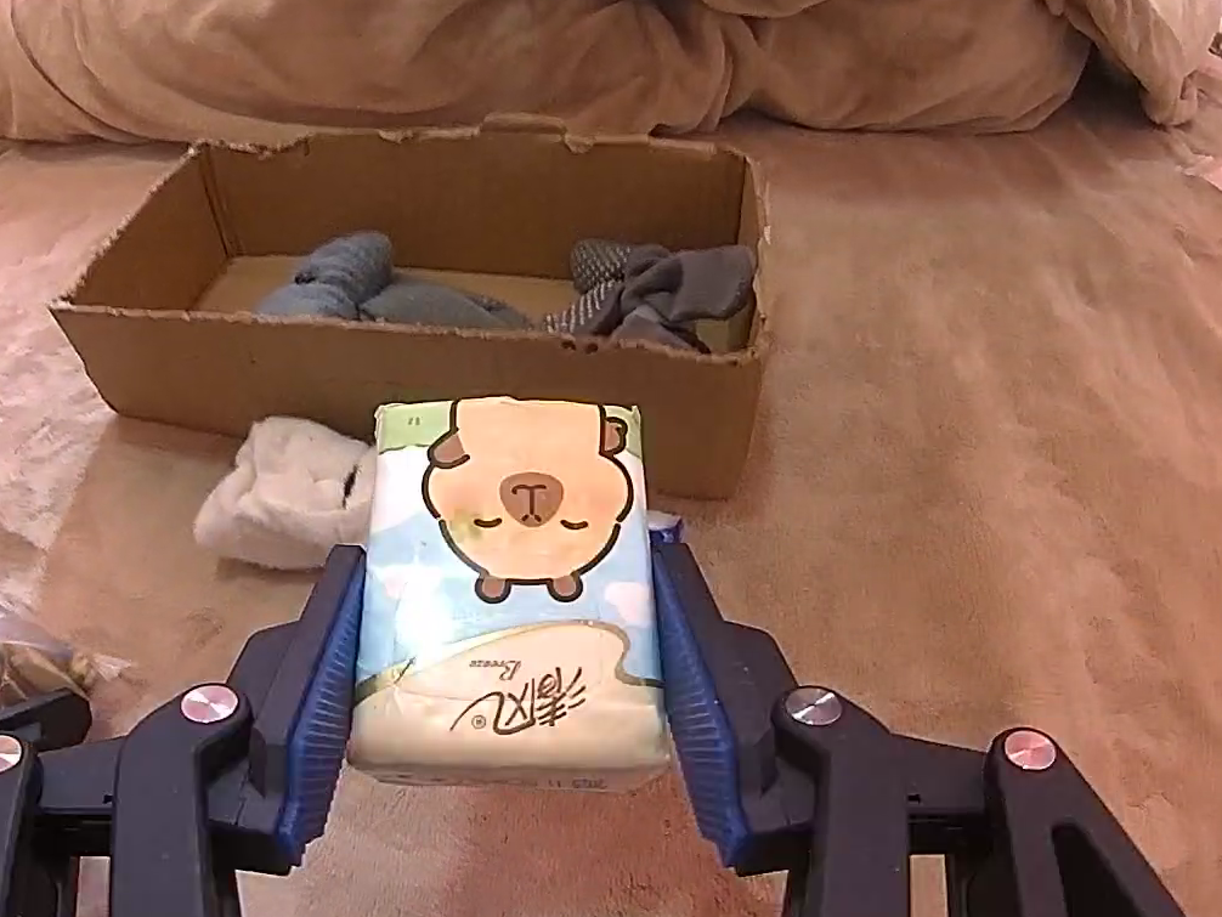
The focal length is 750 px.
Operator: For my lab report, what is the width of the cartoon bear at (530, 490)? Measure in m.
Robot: 0.033 meters
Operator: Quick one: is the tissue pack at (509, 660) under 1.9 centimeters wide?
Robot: nope
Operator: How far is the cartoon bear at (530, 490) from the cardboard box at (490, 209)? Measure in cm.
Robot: 21.8 centimeters
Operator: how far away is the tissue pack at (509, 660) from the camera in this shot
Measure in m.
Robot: 0.101 meters
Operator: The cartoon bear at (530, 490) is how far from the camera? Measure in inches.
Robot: 4.7 inches
